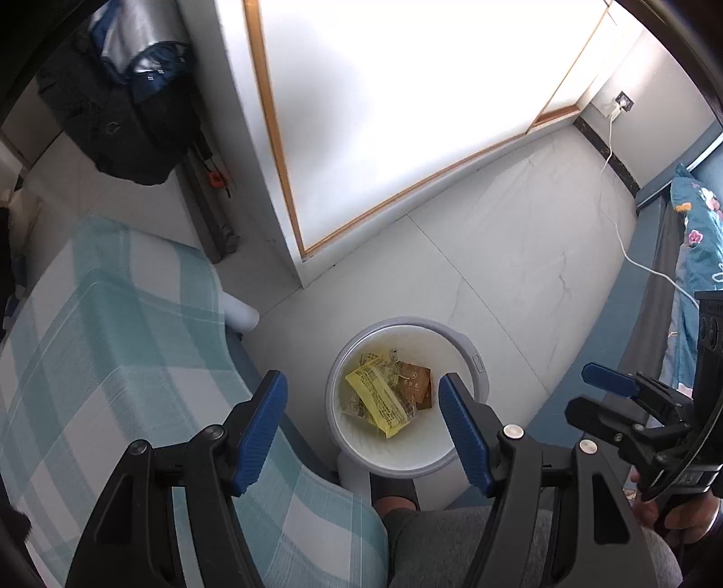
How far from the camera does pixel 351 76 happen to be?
190 millimetres

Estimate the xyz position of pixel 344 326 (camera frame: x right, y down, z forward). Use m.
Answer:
(-0.034, 0.036, 0.572)

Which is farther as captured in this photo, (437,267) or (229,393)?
(437,267)

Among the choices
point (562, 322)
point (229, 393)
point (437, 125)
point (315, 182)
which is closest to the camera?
point (229, 393)

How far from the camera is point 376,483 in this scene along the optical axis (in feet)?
1.370

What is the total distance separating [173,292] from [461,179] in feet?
2.329

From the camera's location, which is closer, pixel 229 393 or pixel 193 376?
pixel 193 376

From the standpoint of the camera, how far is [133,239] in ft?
0.623

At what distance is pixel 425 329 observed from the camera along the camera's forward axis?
14.45 inches

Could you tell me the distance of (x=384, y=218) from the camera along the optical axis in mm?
552

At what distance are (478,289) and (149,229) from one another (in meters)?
0.880

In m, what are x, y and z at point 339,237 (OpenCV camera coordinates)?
(-0.038, -0.130, 0.494)

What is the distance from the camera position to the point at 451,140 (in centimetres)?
44.0

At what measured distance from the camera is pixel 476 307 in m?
0.583

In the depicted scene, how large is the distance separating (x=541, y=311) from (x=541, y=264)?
0.436ft

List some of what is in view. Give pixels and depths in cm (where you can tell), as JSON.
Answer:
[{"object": "yellow snack wrapper", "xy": [379, 400], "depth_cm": 45.4}, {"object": "teal checked cloth", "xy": [104, 343]}, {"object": "round white trash bin", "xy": [475, 359], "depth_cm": 32.6}, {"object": "brown packet", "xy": [414, 380]}, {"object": "white cable", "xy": [653, 272]}]

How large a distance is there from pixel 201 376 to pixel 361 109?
0.307 meters

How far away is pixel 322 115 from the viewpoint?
0.723 ft
